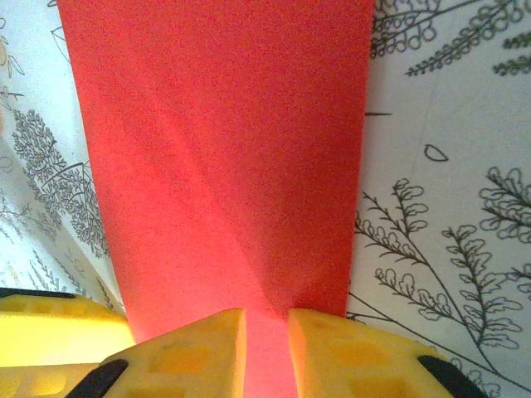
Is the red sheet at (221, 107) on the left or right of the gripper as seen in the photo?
Left.
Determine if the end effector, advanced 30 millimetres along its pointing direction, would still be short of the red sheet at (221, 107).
Nope.
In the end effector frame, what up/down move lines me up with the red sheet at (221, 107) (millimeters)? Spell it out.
Up fifty-nine millimetres.
